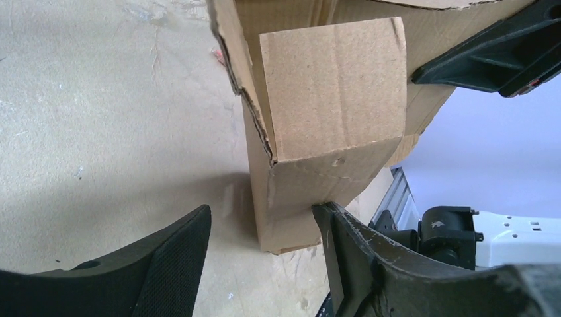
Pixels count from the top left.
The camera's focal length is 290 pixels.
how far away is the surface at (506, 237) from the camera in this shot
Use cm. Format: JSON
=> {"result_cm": 35}
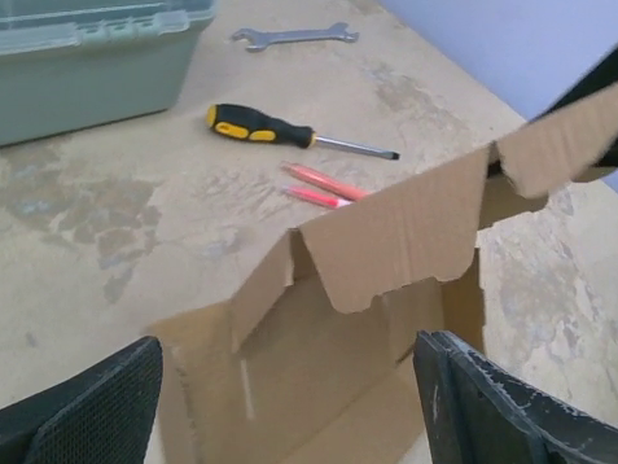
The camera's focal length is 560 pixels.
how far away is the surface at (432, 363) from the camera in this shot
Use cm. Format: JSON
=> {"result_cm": 14}
